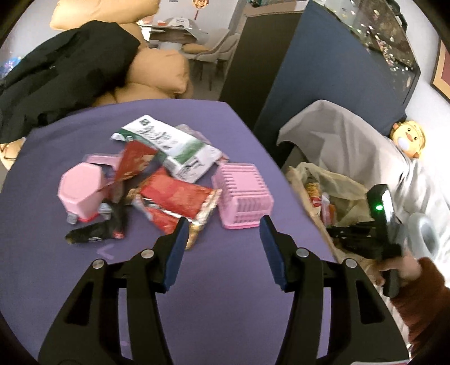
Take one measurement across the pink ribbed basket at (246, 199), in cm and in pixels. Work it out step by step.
Real size ≈ 8.1 cm
Opposite edges: (236, 163), (251, 227)
Apparent size = √((251 - 236)² + (227 - 163)²) = 66 px
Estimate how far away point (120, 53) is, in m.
0.387
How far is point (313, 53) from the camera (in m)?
0.323
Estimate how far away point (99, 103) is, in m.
0.364
